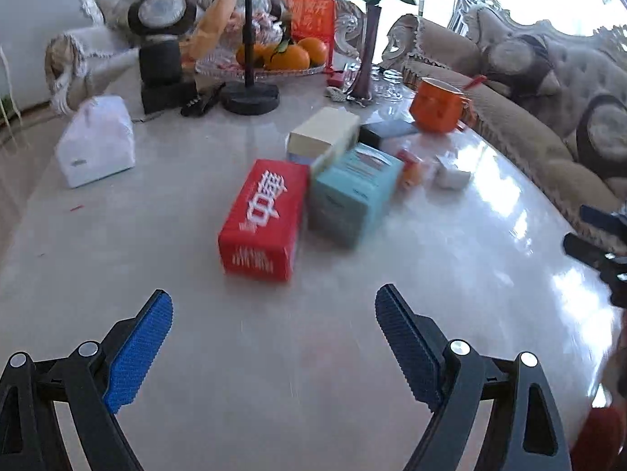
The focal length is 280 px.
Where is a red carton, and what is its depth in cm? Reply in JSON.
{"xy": [259, 235], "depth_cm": 17.6}
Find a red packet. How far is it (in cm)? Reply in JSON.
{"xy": [314, 14], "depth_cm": 52.7}
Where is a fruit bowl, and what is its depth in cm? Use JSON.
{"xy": [206, 65], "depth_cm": 51.9}
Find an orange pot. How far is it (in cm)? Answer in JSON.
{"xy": [437, 108], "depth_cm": 36.5}
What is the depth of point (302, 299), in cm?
18.5
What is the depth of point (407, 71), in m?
1.059
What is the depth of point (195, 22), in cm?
131.6
